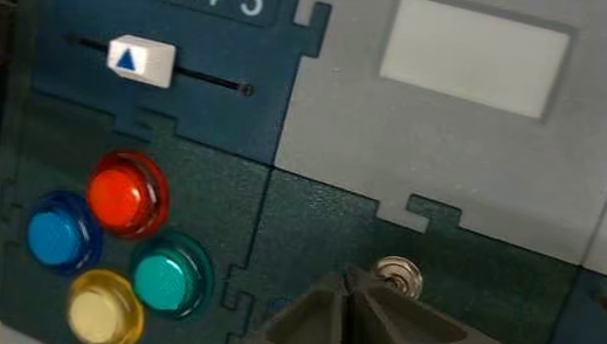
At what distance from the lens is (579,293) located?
14.4cm

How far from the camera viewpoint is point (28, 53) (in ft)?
0.619

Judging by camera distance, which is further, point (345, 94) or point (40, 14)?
point (40, 14)

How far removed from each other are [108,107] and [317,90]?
3.05 inches

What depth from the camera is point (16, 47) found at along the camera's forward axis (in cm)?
19.0

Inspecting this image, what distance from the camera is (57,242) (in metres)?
0.184

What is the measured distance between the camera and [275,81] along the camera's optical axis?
16.3 centimetres

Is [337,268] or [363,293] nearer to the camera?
[363,293]

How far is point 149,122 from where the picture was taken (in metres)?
0.177

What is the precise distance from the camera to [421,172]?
0.154 metres

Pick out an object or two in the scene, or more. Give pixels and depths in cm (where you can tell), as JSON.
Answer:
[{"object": "round silver nut", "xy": [397, 276]}, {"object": "grey panel", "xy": [474, 56], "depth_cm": 14.7}, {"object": "coloured buttons", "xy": [164, 277], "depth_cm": 17.2}]

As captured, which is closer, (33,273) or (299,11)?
(299,11)

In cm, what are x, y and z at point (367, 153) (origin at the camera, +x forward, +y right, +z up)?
(15.7, 2.0, 0.6)

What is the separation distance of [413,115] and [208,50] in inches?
2.78

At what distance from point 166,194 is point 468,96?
10.6 centimetres

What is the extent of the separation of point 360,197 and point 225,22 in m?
0.072

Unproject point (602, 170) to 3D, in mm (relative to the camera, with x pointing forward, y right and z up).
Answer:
(139, 86, 0)

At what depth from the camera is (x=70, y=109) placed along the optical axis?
18.6 cm
